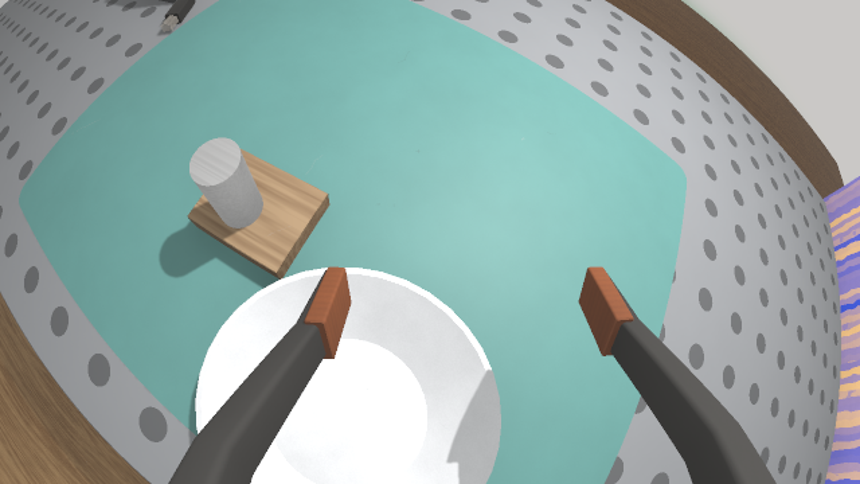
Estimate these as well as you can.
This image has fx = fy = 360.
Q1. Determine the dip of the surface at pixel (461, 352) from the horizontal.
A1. 39°

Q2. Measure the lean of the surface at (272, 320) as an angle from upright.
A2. 51°

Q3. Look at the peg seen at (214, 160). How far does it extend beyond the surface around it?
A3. 1.8in

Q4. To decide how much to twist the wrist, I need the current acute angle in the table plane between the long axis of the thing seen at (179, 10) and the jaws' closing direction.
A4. 88°

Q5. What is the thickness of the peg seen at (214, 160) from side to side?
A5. 1.0in

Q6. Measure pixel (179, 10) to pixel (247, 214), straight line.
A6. 10.2in

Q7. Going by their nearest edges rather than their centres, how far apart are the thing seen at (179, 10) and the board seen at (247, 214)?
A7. 7.6in

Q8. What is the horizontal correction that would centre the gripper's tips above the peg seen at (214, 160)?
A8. 4.8in

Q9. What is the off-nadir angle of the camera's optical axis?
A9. 24°

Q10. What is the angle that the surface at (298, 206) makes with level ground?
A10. 0°

